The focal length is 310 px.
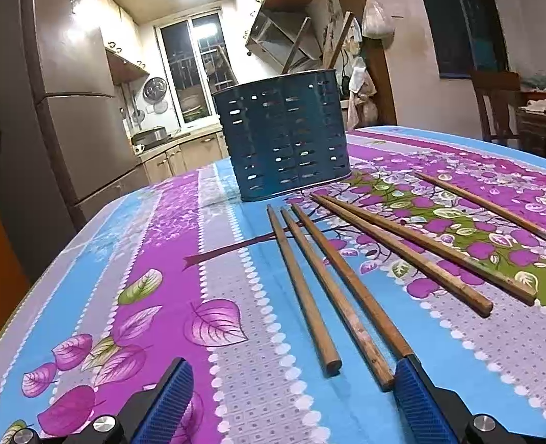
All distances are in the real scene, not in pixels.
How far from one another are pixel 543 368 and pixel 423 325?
0.065 meters

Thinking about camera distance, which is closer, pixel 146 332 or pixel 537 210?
pixel 146 332

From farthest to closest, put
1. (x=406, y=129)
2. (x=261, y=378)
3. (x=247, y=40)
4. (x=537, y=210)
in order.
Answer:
(x=247, y=40), (x=406, y=129), (x=537, y=210), (x=261, y=378)

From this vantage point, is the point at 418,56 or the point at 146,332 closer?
the point at 146,332

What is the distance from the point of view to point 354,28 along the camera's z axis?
1.445 m

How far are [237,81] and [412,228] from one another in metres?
3.670

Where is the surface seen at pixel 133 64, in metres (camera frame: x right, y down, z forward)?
(-1.294, -1.508, 2.464)

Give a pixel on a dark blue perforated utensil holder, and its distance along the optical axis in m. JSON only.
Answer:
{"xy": [286, 147], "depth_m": 0.360}

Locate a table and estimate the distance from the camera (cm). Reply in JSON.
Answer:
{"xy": [242, 436], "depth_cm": 10.2}

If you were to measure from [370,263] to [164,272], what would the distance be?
172mm

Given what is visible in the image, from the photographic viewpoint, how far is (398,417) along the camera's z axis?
0.093 m

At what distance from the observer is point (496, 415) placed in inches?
3.06

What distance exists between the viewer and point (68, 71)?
795mm

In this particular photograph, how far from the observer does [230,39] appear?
325.6cm

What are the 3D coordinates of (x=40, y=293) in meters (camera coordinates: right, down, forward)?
(-0.292, 0.074, 0.305)

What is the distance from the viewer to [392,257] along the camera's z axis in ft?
0.646

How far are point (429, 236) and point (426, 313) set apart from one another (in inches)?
3.40

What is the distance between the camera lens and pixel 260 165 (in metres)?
0.365

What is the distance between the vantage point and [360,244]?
222mm
